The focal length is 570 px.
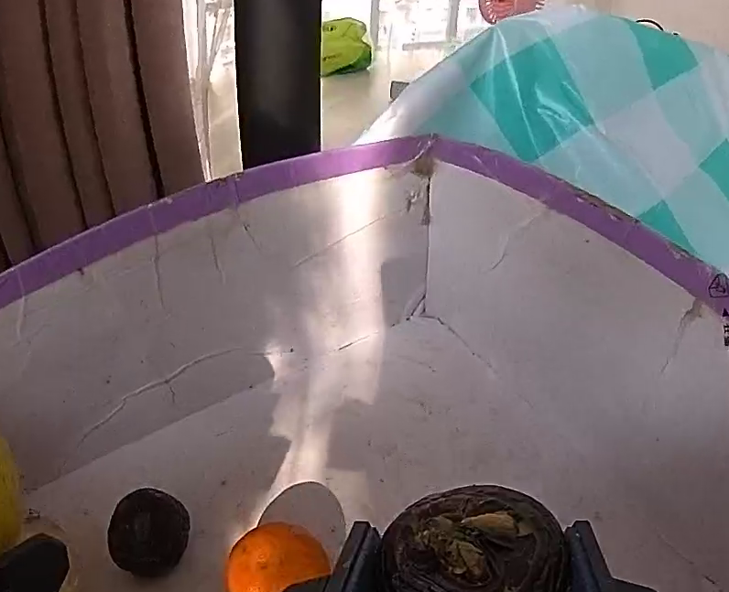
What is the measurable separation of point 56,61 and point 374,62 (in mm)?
580

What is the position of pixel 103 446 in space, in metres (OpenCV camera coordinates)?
(-0.146, 0.074, 0.278)

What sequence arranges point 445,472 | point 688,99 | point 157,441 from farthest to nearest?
point 688,99, point 157,441, point 445,472

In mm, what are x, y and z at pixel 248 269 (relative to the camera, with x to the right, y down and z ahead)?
(-58, -14, 281)

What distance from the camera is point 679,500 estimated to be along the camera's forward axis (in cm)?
20.4

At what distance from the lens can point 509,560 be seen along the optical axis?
94 mm

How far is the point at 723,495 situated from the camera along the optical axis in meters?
0.180

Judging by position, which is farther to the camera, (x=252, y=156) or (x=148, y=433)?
(x=252, y=156)

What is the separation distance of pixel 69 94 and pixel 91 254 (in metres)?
0.505

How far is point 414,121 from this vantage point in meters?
0.293

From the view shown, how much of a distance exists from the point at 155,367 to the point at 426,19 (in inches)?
44.36

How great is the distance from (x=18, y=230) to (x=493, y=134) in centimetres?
67.4

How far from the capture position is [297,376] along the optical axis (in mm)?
317

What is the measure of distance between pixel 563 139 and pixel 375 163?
0.104 m

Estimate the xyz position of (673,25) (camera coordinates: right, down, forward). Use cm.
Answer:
(46.8, -47.2, 75.1)

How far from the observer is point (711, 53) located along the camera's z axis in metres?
0.328

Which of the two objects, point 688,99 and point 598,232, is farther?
point 688,99

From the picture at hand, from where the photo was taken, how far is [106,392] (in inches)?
10.62

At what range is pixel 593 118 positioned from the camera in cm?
29.2

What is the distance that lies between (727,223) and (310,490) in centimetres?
28.6

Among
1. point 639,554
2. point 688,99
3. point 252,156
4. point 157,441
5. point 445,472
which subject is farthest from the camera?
point 252,156

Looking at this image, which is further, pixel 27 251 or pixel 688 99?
pixel 27 251

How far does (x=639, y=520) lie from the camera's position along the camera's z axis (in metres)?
0.218
